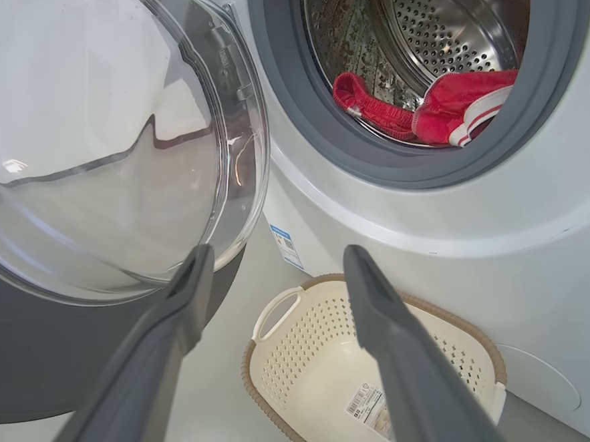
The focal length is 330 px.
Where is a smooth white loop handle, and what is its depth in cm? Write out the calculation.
Position in the image: (297, 290)
Endpoints: (252, 338), (298, 286)
Span in pixels = √((298 - 252)² + (338 - 286)²) = 69 px
True span ≈ 9.5 cm
Distance = focal length × true span / span in pixels = 330 × 9.5 / 69 = 45.4 cm
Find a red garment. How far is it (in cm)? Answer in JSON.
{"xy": [466, 95], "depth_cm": 31.8}
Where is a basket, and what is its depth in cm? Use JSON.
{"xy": [311, 379], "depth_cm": 49.8}
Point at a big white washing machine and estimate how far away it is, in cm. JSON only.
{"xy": [528, 227], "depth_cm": 26.5}
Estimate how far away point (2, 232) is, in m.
0.191
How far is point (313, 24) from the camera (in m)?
0.420
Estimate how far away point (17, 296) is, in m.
0.201
